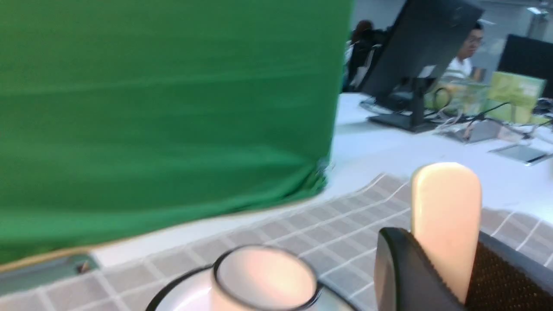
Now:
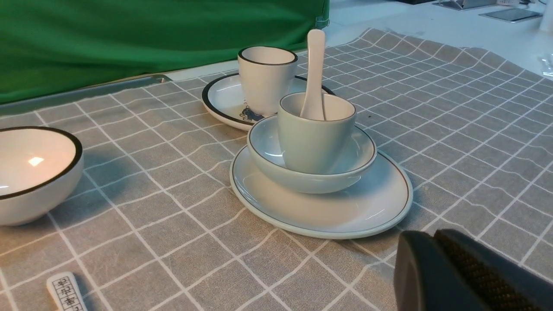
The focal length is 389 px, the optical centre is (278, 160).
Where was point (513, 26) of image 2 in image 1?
[532, 170]
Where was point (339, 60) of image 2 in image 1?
[355, 223]
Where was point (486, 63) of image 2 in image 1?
[542, 236]
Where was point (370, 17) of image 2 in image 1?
[373, 149]
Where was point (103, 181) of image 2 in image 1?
out of view
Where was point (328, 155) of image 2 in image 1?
out of view
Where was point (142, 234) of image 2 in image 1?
out of view
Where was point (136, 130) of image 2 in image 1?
out of view
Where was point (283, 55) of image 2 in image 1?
[292, 269]
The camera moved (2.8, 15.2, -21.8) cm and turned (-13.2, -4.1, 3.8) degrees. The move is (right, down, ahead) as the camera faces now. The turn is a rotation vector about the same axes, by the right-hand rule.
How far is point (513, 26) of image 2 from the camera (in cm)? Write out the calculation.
Same point in image 1: (532, 170)
Lens distortion: small
With the camera's turn undone = (532, 170) rotated by (13.2, 4.1, -3.8) degrees = (578, 58)
Disparity in x = 578 − 513 = 65 px
Pixels from centre = 578 − 278 = 300 px
Depth = (focal length × move right − pixels from centre × move ahead) ÷ disparity = (389 × 2.8 − 300 × (-21.8)) ÷ 65 = (1089.2 − (-6540)) ÷ 65 = 7629.2 ÷ 65 = 117.4 cm
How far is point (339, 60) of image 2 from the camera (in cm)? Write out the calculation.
Same point in image 1: (355, 223)
Lens distortion: small
With the camera's turn undone = (355, 223) rotated by (13.2, 4.1, -3.8) degrees = (385, 127)
Disparity in y = 127 − 60 = 67 px
Pixels from centre = 127 − 160 = -33 px
Depth = (focal length × move down − pixels from centre × move ahead) ÷ disparity = (389 × 15.2 − (-33) × (-21.8)) ÷ 67 = (5912.8 − 719.4) ÷ 67 = 5193.4 ÷ 67 = 77.5 cm
